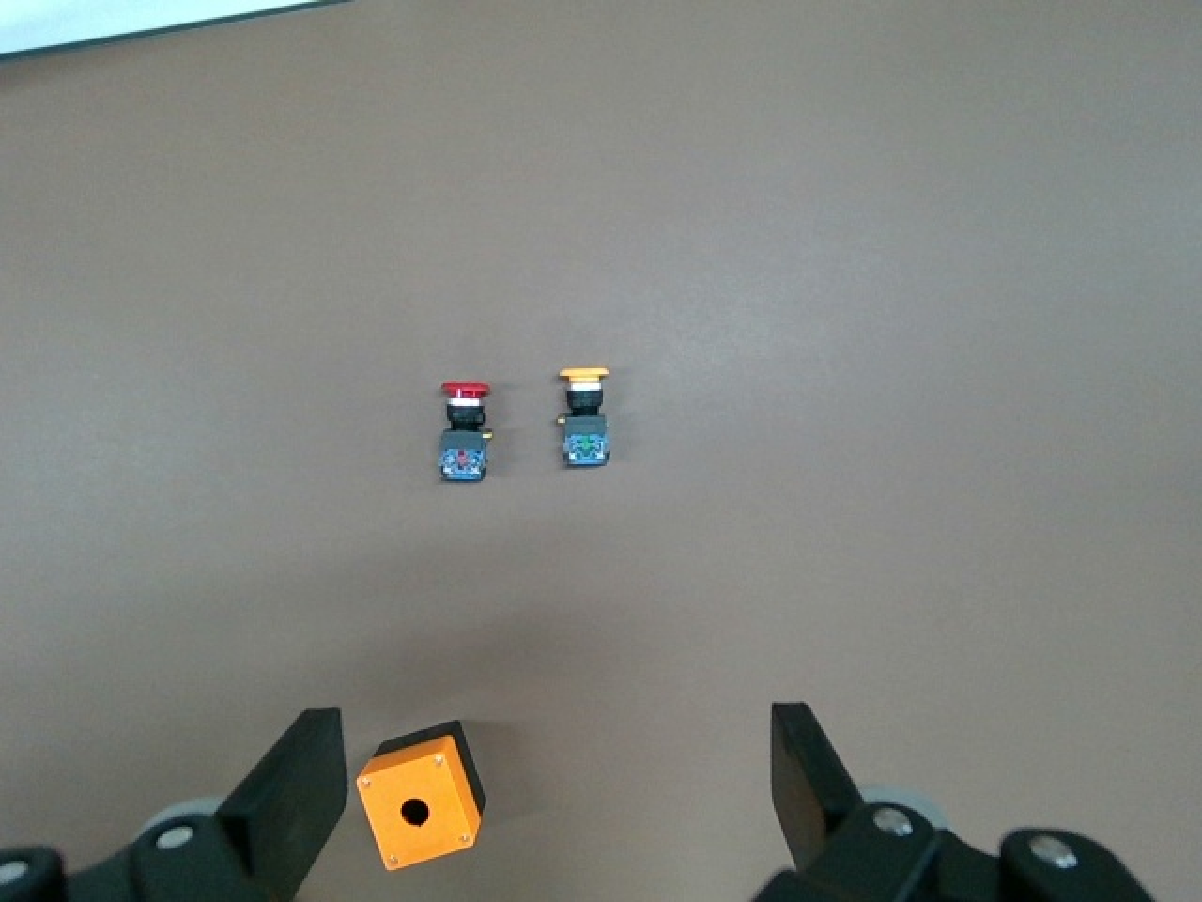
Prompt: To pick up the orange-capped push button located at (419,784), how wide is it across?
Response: 8.7 centimeters

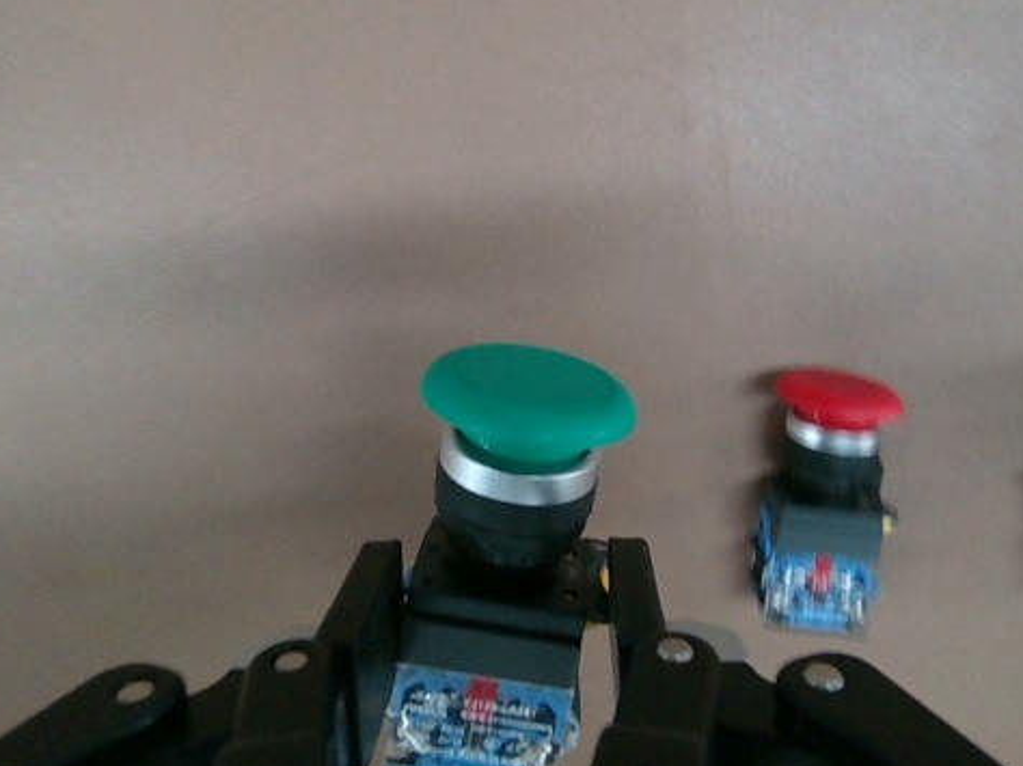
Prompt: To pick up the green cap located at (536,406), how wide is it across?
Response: 3.7 centimeters

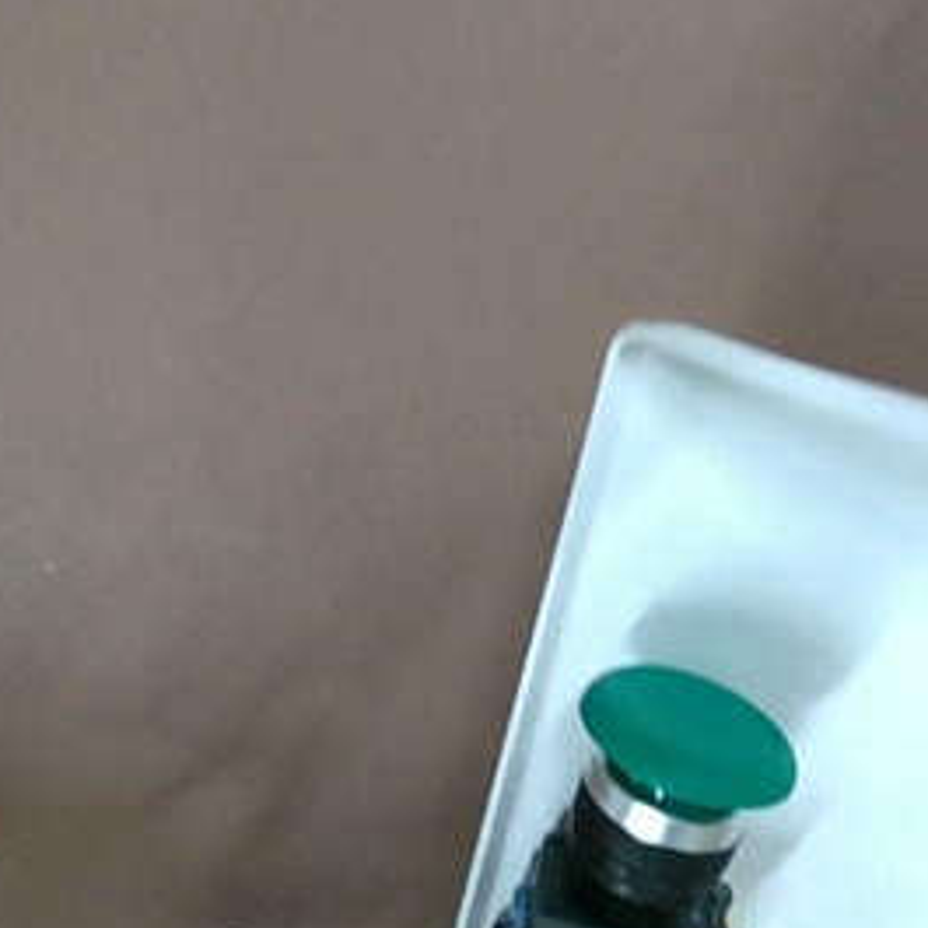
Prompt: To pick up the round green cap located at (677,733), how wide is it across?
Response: 3.9 centimeters

